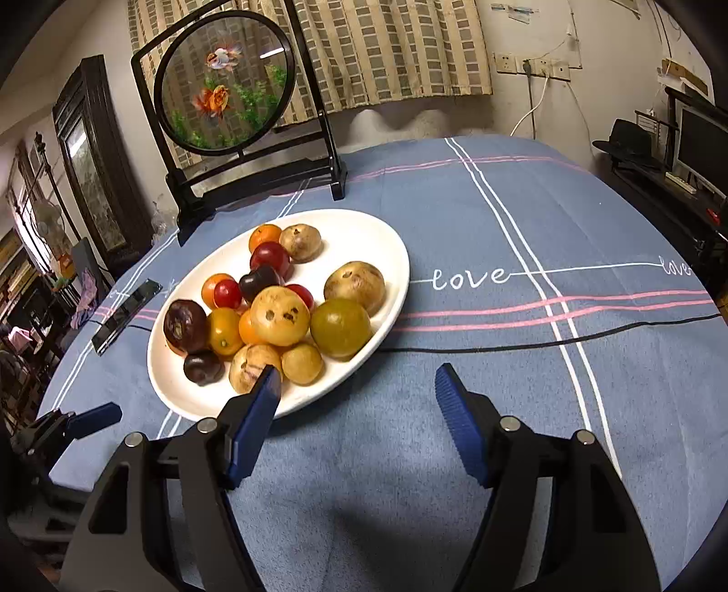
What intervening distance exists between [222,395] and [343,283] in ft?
0.41

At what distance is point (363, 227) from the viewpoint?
0.892 ft

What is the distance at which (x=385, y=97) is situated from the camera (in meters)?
0.79

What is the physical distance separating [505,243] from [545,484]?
8.11 inches

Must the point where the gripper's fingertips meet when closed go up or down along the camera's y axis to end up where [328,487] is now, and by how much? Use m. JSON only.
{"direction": "down", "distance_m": 0.067}

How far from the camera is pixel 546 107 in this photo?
0.72m

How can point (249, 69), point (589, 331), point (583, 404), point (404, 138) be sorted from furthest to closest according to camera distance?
point (404, 138) → point (249, 69) → point (589, 331) → point (583, 404)

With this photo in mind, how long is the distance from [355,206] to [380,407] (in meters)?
0.30

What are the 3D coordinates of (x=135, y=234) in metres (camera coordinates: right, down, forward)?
(-1.268, -0.351, 1.172)

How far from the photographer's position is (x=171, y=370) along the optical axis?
200 mm

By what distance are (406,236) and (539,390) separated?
0.662 ft

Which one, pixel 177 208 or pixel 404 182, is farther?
pixel 177 208

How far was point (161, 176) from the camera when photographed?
3.747ft

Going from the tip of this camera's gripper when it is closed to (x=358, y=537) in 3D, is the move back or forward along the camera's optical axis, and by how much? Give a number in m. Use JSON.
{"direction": "back", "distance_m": 0.027}

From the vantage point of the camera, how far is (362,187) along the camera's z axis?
0.42 meters

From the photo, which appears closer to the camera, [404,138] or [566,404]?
[566,404]

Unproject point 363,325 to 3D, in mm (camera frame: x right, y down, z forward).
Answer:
(2, 17, 170)

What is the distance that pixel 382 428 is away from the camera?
5.85 inches

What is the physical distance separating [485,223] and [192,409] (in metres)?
0.31

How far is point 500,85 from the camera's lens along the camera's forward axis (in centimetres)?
72.7

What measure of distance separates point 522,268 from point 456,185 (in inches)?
7.30

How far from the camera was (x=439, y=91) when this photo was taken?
695 mm

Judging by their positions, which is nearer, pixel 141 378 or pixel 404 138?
pixel 141 378

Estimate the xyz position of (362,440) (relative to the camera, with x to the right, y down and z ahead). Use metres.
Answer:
(0.001, 0.081, 0.145)

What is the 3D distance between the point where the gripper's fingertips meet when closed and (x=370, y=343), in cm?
3.1

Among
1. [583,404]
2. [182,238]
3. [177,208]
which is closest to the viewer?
[583,404]

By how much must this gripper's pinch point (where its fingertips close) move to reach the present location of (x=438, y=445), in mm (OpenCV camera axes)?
(41, 43, 2)
